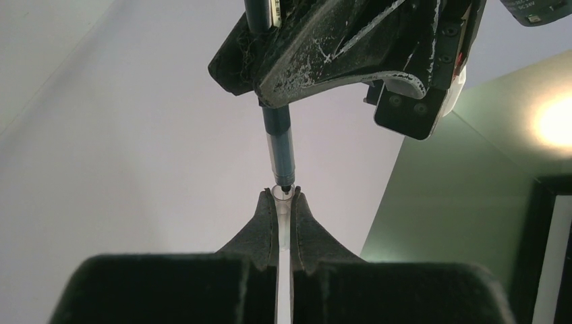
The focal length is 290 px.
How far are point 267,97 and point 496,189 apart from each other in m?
1.446

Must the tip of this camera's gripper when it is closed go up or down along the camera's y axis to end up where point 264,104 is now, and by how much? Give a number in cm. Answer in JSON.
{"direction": "up", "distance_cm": 3.6}

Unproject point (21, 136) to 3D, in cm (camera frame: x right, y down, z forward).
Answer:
(-58.8, -5.7, 63.3)

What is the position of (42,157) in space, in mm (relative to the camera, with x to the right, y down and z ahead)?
(-557, -10, 650)

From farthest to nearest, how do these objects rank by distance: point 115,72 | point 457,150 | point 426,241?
point 457,150 → point 426,241 → point 115,72

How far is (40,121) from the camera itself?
65.3cm

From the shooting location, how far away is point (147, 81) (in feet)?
2.455

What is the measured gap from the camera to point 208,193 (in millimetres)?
771

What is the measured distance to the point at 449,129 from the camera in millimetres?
1139

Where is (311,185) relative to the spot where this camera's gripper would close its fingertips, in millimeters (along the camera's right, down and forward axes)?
(71, 54, 712)

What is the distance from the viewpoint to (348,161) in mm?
917

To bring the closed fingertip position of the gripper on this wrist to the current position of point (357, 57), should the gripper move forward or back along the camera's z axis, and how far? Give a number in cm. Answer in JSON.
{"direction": "back", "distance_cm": 2.8}

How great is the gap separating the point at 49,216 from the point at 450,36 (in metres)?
0.814

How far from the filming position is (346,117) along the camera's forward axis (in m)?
0.932

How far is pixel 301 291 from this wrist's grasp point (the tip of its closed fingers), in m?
0.099

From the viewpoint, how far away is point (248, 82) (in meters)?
0.092

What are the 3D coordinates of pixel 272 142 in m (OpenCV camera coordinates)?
(-0.007, -0.008, 0.117)

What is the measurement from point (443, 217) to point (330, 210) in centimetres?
51.7

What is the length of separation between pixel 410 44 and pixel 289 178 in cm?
8.9

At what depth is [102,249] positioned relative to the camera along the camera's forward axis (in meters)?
0.673

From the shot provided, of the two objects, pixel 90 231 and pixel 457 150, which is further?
pixel 457 150

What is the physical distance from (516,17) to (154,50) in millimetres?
788

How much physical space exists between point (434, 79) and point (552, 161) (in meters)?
1.474

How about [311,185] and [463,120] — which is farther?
[463,120]

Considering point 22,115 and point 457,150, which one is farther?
point 457,150

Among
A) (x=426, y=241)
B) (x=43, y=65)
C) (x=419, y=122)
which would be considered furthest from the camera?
(x=426, y=241)

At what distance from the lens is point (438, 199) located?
43.03 inches
